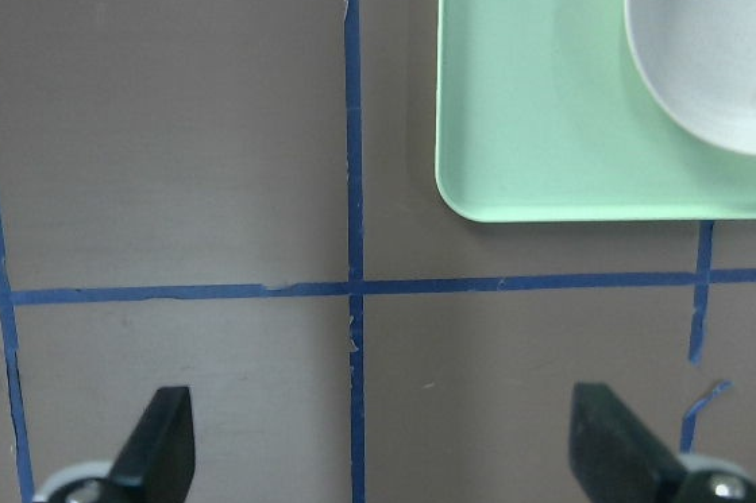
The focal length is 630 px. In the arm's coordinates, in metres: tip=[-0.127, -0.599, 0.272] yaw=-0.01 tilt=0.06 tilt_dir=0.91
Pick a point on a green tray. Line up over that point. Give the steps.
Green tray: at (554, 131)
Going straight down, the gripper lands at: (346, 242)
Error right in the picture ~ 0.138 m
Error up in the picture ~ 0.072 m
Picture right, in the arm's axes = (cos(yaw), sin(yaw)) = (cos(-0.01), sin(-0.01)) = (1.000, -0.010)
Picture up, in the arm's axes = (-sin(yaw), cos(yaw)) = (0.010, 1.000)
Move = error right * picture right + error up * picture up = 0.138 * (1.000, -0.010) + 0.072 * (0.010, 1.000) = (0.139, 0.071) m
New position = tip + move = (-0.127, -0.599) + (0.139, 0.071) = (0.012, -0.528) m
Distance to move = sqrt(0.139**2 + 0.071**2) = 0.156 m
Already lined up (within 0.02 m)? 0.156 >= 0.02, so no
